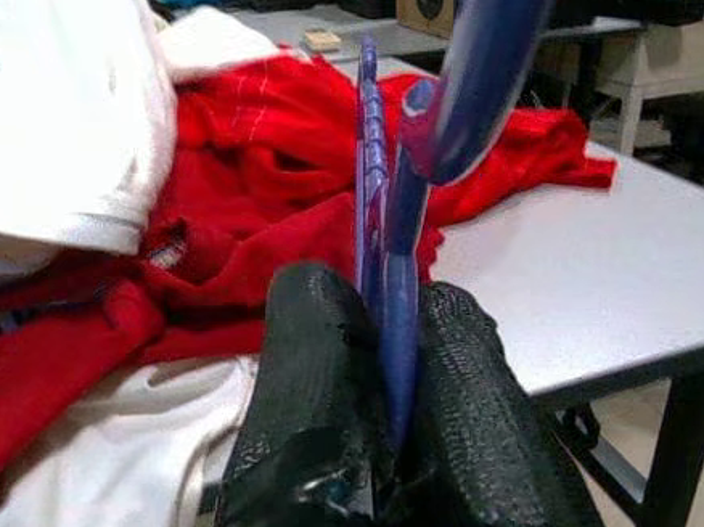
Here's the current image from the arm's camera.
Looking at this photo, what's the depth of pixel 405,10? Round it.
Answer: Roughly 114 cm.
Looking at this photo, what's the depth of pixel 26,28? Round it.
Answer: Roughly 32 cm.
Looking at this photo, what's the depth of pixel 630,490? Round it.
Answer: Roughly 53 cm.
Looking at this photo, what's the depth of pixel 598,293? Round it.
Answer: Roughly 35 cm.
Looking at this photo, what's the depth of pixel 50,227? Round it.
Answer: Roughly 23 cm.
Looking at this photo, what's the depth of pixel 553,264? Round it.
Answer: Roughly 38 cm.
